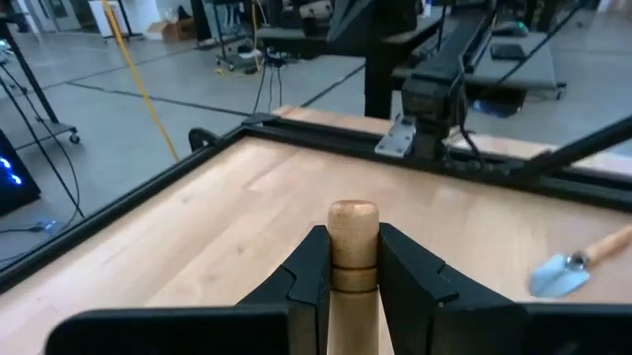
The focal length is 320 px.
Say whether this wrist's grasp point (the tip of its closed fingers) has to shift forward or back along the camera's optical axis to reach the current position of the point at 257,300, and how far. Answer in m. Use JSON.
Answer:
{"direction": "back", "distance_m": 0.050}

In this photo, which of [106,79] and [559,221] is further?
[106,79]

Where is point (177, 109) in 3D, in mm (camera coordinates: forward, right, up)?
(3335, -1482, 738)

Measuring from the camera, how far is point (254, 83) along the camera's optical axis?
3.970 meters

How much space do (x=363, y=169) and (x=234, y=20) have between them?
16.025 ft

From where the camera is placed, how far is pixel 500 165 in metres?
0.489

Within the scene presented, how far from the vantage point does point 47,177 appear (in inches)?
90.10

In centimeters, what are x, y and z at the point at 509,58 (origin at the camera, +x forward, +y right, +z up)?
(83.3, 50.2, 32.0)

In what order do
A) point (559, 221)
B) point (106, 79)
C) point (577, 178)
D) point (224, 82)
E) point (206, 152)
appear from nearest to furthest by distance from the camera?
point (559, 221), point (577, 178), point (206, 152), point (224, 82), point (106, 79)

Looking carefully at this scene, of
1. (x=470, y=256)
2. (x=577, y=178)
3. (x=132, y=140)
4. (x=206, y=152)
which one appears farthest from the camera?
(x=132, y=140)

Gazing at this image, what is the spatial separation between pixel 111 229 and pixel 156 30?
6829mm

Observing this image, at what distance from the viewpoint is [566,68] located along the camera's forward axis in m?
3.737

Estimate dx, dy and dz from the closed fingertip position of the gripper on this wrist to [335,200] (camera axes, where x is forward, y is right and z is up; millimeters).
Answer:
(364, 15, -11)

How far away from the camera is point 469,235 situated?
1.309ft

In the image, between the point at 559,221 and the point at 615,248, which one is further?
the point at 559,221

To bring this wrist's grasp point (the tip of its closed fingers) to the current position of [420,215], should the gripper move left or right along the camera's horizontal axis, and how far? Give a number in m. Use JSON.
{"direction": "right", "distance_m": 0.129}

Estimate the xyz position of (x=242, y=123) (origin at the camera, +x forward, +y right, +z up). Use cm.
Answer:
(68.8, -16.4, 12.2)

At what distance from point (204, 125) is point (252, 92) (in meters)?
0.928

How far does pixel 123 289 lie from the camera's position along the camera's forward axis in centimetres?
35.2

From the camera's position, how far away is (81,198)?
2.044 metres

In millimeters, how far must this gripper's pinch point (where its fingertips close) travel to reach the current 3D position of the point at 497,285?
302

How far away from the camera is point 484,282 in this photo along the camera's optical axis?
1.110 ft

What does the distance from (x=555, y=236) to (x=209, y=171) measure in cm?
51.8

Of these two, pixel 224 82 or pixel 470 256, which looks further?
pixel 224 82

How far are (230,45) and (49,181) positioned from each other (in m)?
3.459

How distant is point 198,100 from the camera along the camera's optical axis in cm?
356.9

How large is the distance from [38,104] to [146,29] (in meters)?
3.729
